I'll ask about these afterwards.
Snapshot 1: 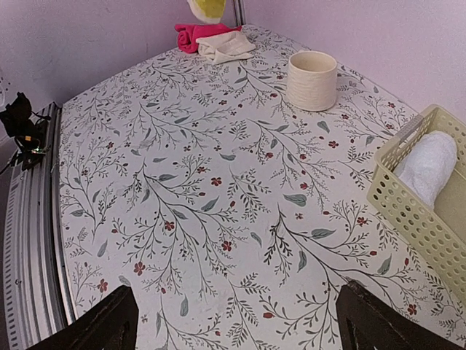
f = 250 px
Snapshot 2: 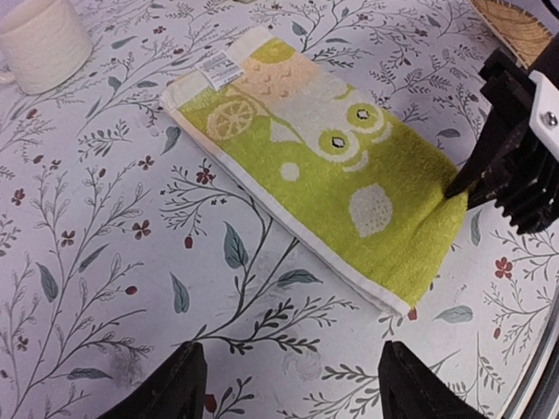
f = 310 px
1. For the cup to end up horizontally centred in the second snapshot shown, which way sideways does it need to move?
right
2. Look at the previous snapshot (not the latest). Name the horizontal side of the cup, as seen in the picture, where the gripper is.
left
